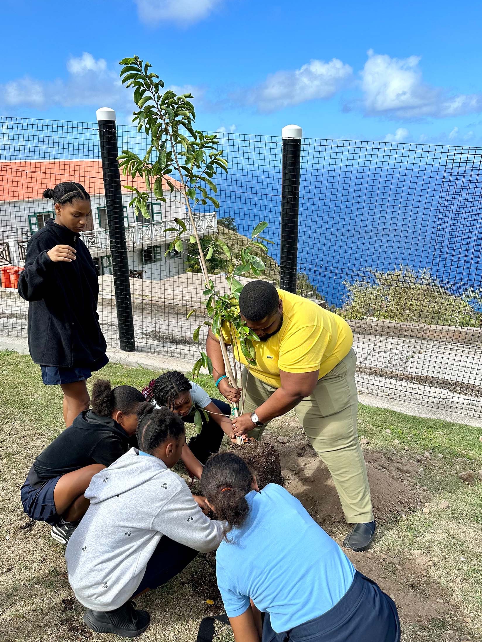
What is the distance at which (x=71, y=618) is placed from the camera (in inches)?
95.3

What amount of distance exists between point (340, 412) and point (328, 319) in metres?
0.56

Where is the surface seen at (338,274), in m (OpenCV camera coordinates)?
(1.06, -0.51, 5.37)

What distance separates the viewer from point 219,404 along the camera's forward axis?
3.63m

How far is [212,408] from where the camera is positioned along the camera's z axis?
335 cm

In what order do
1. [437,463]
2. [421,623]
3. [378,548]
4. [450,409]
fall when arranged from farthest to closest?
[450,409]
[437,463]
[378,548]
[421,623]

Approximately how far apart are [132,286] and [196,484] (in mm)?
6877

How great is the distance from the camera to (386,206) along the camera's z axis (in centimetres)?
495

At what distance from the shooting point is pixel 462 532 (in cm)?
306

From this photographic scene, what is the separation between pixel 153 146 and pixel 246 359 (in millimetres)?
1341

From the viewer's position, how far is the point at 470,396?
16.8ft

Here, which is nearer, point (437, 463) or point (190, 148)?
point (190, 148)

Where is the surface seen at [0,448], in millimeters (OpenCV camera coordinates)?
(-1886, 998, 3823)

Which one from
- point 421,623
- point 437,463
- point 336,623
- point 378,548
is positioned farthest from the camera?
point 437,463

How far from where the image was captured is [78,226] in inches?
122

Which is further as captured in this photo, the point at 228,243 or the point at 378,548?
the point at 228,243

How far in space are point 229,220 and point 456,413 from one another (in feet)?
9.85

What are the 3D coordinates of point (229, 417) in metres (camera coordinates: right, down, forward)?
(-0.07, 0.63, 3.19)

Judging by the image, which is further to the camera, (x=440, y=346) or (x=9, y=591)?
(x=440, y=346)

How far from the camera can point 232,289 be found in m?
2.77

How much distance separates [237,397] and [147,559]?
1084 mm

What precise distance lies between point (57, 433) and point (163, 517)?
2.29m

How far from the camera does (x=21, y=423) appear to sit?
4203 millimetres
